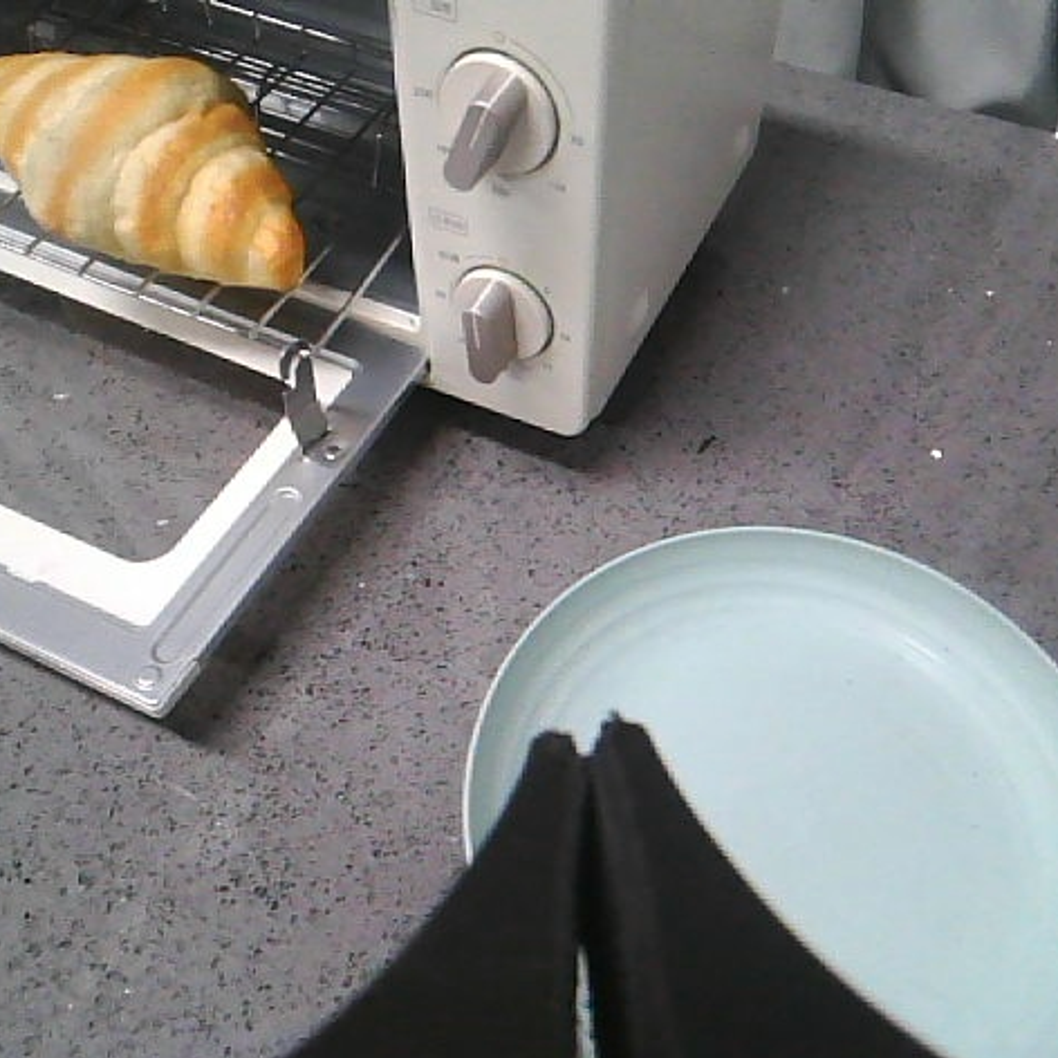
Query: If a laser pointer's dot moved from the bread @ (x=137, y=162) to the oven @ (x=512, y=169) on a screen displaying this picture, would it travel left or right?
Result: Right.
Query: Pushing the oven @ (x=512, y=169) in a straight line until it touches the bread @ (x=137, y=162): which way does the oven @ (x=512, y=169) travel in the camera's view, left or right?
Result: Left.
